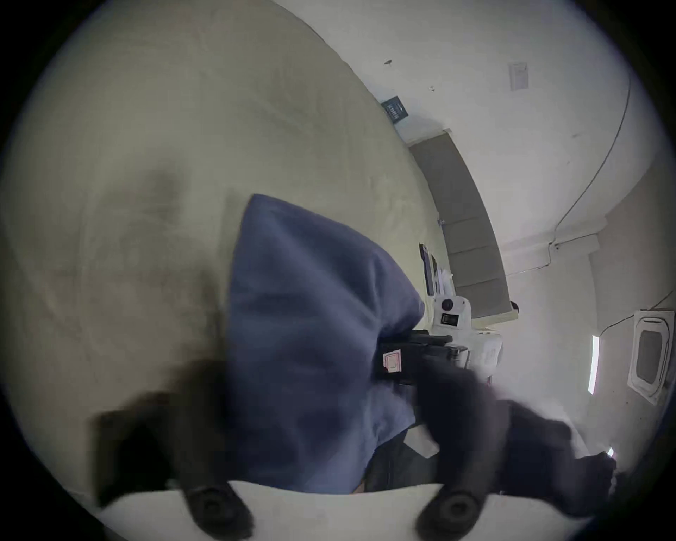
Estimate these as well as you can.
depth of the point at <325, 116> relative to the point at <310, 176>, how much more
Answer in centimeters. A rough figure will do.
Answer: 5 cm
What is the depth value of the point at <434, 213> in centimeters? A rough figure will do.
Answer: 87 cm
Estimate depth: the point at <309, 107>. Answer in centimeters. A rough figure will do.
Answer: 18 cm
